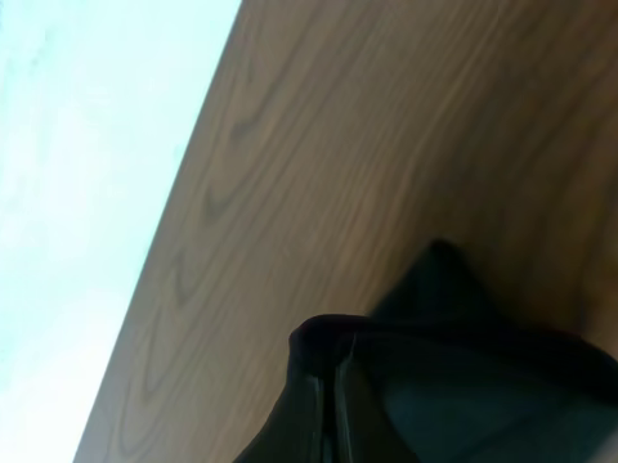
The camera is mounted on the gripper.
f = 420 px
Query: camera to point <26, 282> distance pls
Result: approximately 41.6 cm
Query: Judging from the image, how far is point <231, 237> from point <111, 443>?
Result: approximately 37.4 cm
Query: Say which is more distant from the camera: point <317, 301> or point <137, 152>.
Result: point <137, 152>
Query: How much more distant than point <201, 178> is point <111, 443>?
Result: approximately 15.3 cm
